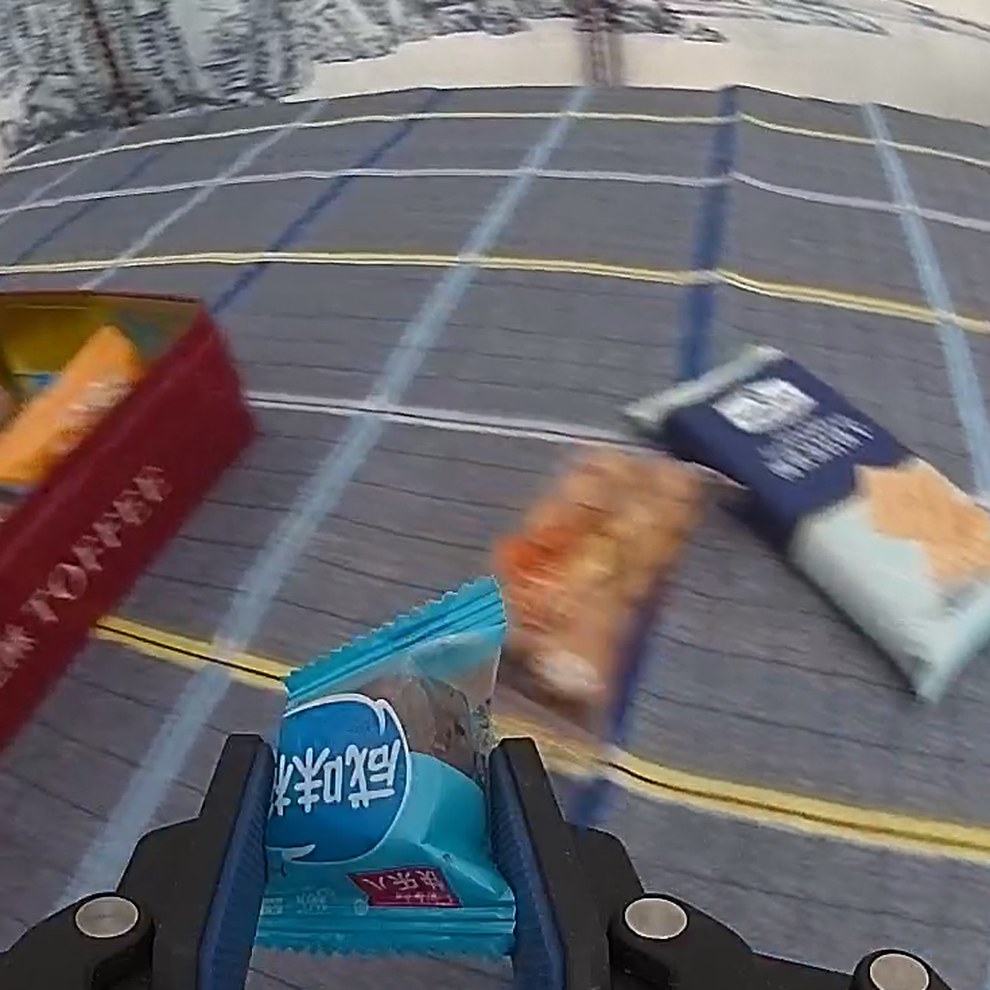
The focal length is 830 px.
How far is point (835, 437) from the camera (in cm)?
21.2
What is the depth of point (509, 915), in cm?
9.5
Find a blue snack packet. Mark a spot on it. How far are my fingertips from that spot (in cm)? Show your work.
Where the fingertips would meet: at (382, 772), depth ≈ 12.9 cm
Blue snack packet: at (375, 812), depth ≈ 10.1 cm
Ahead = object depth − fingertip depth = 10.1 − 12.9 = -2.8 cm
Right of the fingertips ≈ -0.1 cm
Down from the fingertips ≈ -0.3 cm
Total distance = √(ahead² + right² + down²) = √((-2.8)² + (-0.1)² + (-0.3)²) = 2.8 cm
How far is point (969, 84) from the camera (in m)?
0.47
